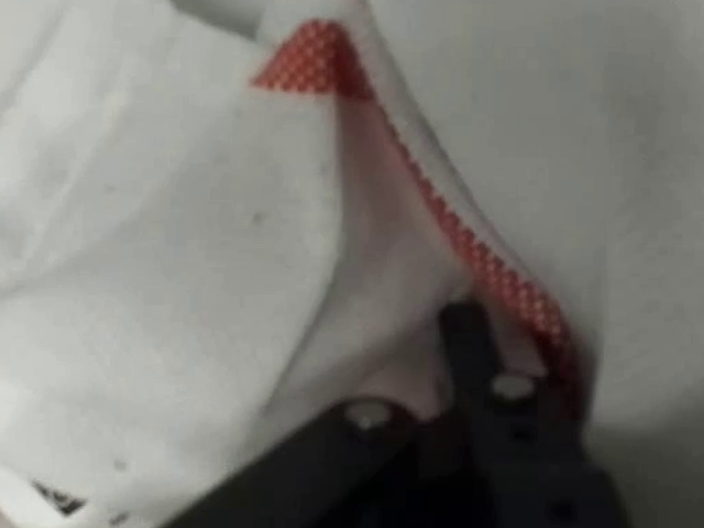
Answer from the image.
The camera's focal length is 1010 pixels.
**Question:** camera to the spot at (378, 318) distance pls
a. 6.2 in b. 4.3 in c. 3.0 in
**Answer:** a.

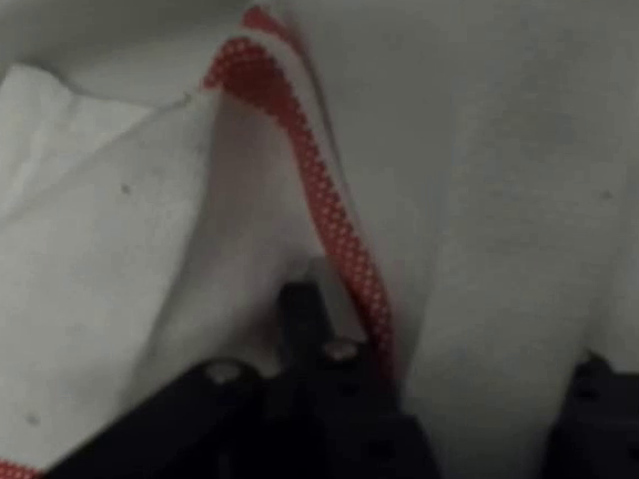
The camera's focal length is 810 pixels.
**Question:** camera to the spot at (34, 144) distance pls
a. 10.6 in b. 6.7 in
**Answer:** b.

